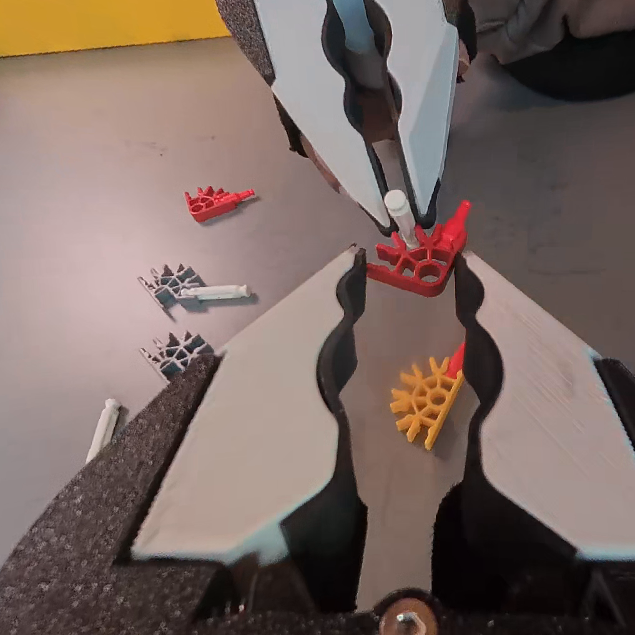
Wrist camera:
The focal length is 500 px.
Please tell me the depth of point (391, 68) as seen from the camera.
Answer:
Roughly 6.2 in.
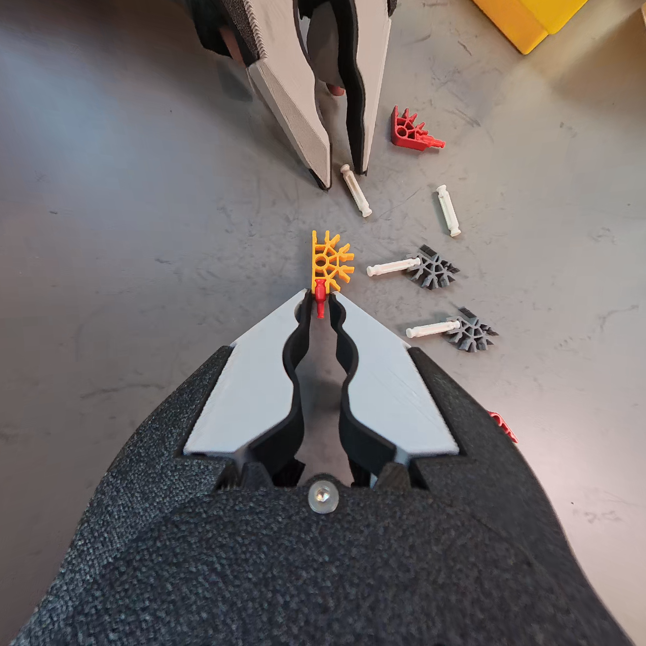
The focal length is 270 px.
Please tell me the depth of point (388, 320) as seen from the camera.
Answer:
Roughly 6.4 in.
